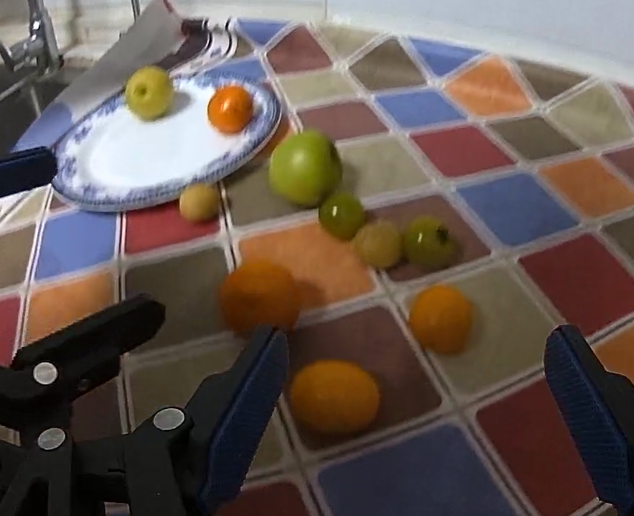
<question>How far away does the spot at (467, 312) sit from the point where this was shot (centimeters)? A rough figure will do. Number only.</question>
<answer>20</answer>
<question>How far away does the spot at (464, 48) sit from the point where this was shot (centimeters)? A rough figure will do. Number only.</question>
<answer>39</answer>
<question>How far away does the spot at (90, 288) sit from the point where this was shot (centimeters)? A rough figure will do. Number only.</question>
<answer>26</answer>
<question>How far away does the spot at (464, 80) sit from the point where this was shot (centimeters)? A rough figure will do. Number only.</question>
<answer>39</answer>
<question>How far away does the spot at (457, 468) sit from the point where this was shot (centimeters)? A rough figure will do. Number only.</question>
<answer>17</answer>
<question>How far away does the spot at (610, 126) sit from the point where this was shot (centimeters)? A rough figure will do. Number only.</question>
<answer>34</answer>
